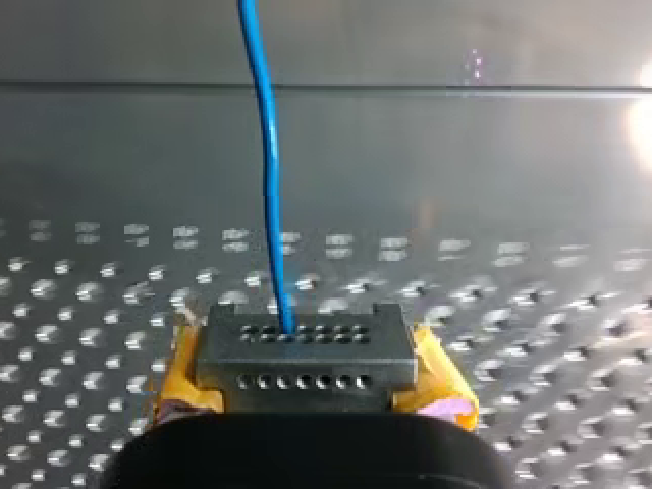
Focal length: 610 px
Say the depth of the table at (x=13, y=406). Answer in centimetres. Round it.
Approximately 26 cm.
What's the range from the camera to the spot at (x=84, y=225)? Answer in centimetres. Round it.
Approximately 24 cm.
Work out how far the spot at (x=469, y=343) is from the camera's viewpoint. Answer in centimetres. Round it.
Approximately 23 cm.
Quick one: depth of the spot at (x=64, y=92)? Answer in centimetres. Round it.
Approximately 22 cm.
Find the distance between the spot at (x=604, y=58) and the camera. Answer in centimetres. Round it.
Approximately 20 cm.
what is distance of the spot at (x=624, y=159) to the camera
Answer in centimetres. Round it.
Approximately 21 cm.
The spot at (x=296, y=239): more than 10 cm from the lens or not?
Yes.
